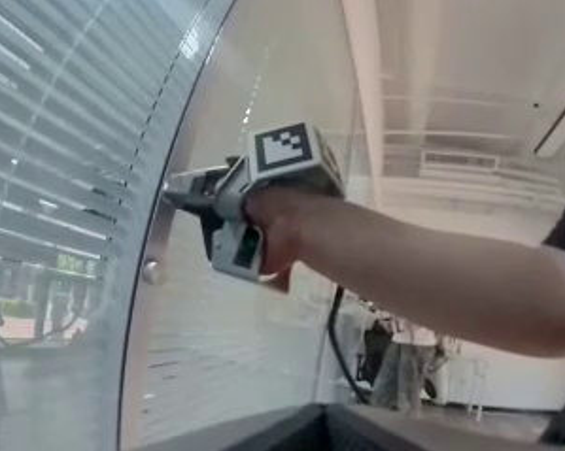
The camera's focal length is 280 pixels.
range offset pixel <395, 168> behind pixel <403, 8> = 5.2 feet
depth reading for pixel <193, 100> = 1.3 feet
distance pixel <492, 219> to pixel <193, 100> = 12.1 feet
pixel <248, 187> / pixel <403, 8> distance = 7.9 feet
